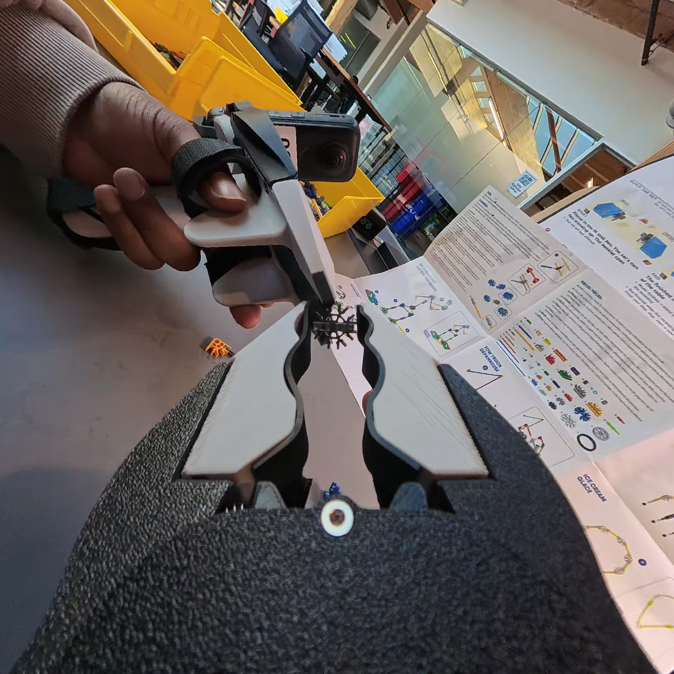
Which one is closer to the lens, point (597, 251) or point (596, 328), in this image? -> point (596, 328)
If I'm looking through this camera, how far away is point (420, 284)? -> 49.0cm
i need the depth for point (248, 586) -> 4.4cm
